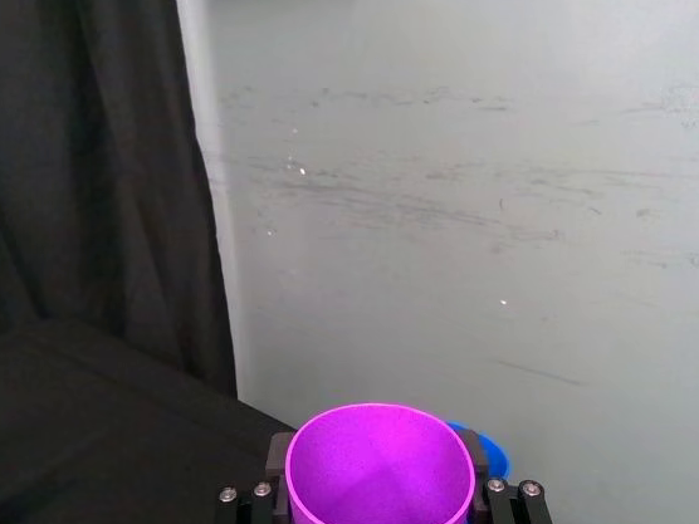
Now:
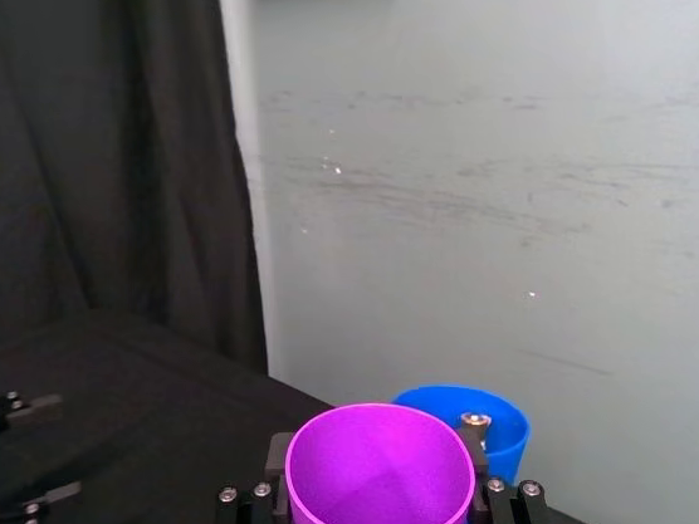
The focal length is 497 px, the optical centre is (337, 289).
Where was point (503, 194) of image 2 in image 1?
[473, 199]
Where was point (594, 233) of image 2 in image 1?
[566, 241]
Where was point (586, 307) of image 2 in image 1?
[559, 317]
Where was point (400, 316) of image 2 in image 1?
[369, 323]
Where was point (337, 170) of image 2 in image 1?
[302, 171]
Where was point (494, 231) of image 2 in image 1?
[465, 238]
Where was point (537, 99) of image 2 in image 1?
[508, 101]
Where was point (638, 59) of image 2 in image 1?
[612, 61]
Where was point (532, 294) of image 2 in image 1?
[504, 303]
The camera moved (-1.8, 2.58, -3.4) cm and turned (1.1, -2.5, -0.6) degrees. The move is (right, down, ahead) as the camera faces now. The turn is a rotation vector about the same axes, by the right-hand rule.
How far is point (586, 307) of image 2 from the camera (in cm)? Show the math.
Same point in image 1: (559, 317)
Lens distortion: small
Corrected for the turn = (559, 317) rotated by (-1.1, 2.5, 0.6) degrees = (585, 330)
Disparity in y = 330 − 307 = 23 px
Pixels from centre = 330 − 289 = 41 px
Depth = (focal length × move down − pixels from centre × move ahead) / disparity = (497 × 2.58 − 41 × (-3.4)) / 23 = (1282.26 − (-139.4)) / 23 = 1421.66 / 23 = 61.8 cm
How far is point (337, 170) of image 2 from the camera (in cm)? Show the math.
Same point in image 1: (302, 171)
Lens distortion: small
Corrected for the turn = (302, 171) rotated by (-1.1, 2.5, 0.6) degrees = (325, 181)
Disparity in x = 325 − 337 = -12 px
Pixels from centre = 325 − 337 = -12 px
Depth = (focal length × move right − pixels from centre × move ahead) / disparity = (497 × (-1.8) − (-12) × (-3.4)) / (-12) = (-894.6 − 40.8) / (-12) = -935.4 / (-12) = 78.0 cm
